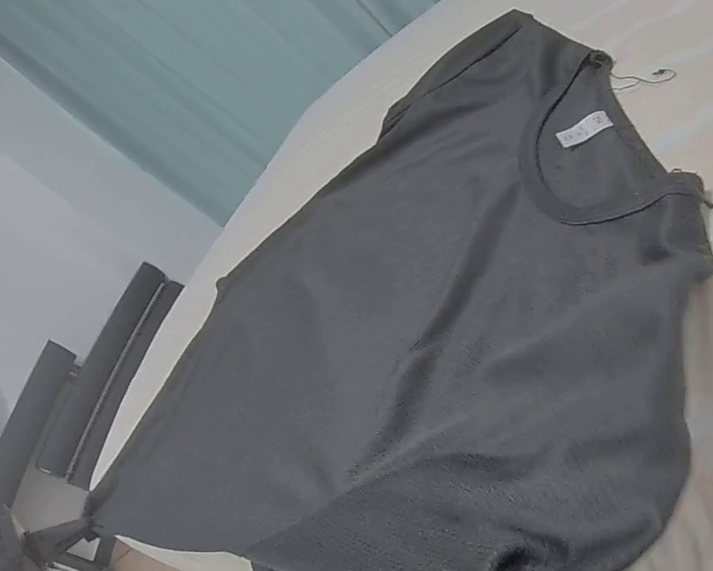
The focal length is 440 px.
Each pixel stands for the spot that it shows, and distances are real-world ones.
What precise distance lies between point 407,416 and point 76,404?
234.4 centimetres

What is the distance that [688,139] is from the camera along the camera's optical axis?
0.562ft

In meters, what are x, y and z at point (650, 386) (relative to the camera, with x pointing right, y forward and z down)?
(0.084, 0.106, 0.027)

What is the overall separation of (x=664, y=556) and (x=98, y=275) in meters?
2.793

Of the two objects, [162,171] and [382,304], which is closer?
[382,304]

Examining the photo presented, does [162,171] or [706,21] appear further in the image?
[162,171]

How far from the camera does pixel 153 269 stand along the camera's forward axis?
2504mm

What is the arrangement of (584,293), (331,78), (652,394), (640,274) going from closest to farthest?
(652,394) < (640,274) < (584,293) < (331,78)

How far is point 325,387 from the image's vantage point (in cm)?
26.9

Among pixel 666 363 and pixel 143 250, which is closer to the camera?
pixel 666 363

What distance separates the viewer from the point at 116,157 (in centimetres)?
262.3

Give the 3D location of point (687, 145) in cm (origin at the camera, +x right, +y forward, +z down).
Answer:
(15.1, 17.0, -7.4)

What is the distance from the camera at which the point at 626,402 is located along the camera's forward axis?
10.9 centimetres

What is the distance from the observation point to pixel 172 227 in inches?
109.30

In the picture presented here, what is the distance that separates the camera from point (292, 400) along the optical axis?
11.59 inches

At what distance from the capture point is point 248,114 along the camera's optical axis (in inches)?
86.94

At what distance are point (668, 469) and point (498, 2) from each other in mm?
769

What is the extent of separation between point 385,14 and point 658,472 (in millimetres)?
1863

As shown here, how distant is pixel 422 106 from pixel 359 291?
0.214 m

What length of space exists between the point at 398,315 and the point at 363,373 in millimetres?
38

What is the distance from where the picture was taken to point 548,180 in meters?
0.228

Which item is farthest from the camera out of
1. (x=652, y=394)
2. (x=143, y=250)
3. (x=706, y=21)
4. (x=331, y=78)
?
(x=143, y=250)

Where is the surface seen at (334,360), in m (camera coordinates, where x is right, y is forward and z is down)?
(-0.014, 0.278, 0.046)
